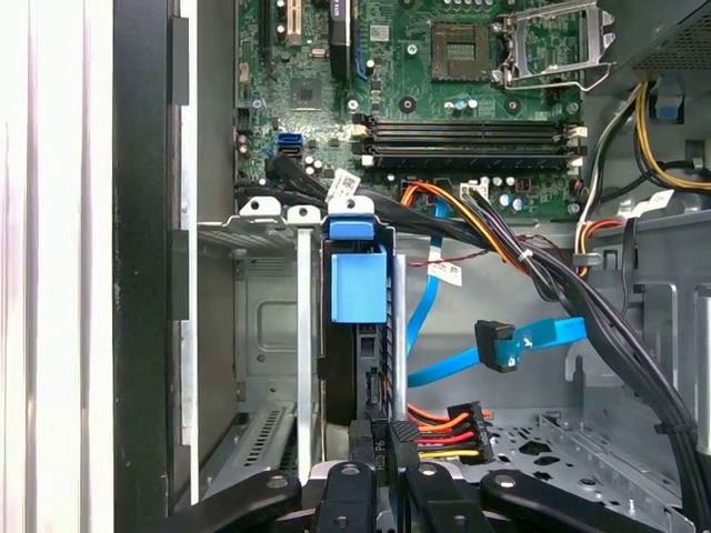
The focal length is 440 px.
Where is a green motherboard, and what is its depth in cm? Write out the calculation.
Pixel: (426, 56)
Edge pixels: (238, 109), (579, 109)
Span in pixels = 579 − 238 = 341 px
True span ≈ 24.1 cm
Distance from the camera = focal length × true span ÷ span in pixels = 440 × 24.1 ÷ 341 = 31.1 cm
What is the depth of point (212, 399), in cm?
25.3
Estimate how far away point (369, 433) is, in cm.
14.8
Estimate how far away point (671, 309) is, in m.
0.23
